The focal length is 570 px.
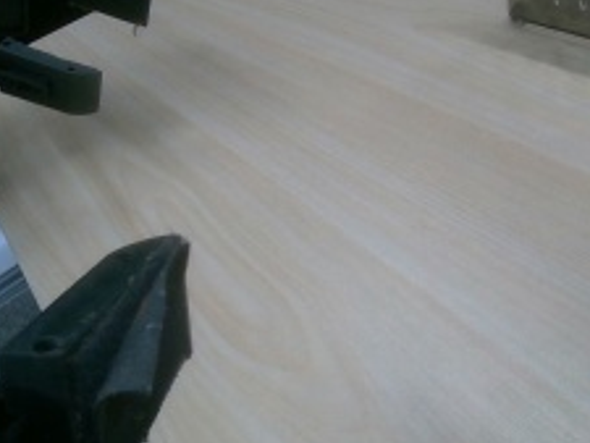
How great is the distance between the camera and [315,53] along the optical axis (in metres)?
0.333

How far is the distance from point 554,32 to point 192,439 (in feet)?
0.828

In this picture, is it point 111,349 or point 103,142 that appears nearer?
point 111,349

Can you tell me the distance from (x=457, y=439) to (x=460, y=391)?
1.4 cm

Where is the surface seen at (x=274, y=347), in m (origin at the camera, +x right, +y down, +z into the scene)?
(-0.007, 0.043, 0.195)

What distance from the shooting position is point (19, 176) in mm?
329

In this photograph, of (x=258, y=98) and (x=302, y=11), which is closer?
(x=258, y=98)

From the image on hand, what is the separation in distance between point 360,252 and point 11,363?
6.26 inches

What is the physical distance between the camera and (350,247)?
0.713 feet

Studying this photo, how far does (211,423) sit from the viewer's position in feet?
0.597

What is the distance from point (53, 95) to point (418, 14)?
204 millimetres

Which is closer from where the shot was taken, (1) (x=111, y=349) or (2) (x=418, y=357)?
(1) (x=111, y=349)

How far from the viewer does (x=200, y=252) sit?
0.241 metres

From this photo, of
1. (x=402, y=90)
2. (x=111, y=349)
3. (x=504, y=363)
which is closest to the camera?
(x=111, y=349)

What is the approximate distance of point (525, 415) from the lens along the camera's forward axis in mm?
153

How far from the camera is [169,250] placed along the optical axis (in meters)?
0.092

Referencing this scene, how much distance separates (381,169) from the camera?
0.245 m

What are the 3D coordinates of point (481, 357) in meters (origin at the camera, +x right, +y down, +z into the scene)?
(0.057, 0.042, 0.169)

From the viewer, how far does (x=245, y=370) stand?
0.630 ft

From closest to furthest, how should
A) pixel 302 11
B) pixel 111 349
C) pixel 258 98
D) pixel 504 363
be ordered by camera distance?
1. pixel 111 349
2. pixel 504 363
3. pixel 258 98
4. pixel 302 11

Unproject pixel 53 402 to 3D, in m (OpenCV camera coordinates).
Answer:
(-0.026, 0.020, 0.066)

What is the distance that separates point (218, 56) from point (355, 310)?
228 millimetres

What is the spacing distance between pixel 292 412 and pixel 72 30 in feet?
1.330
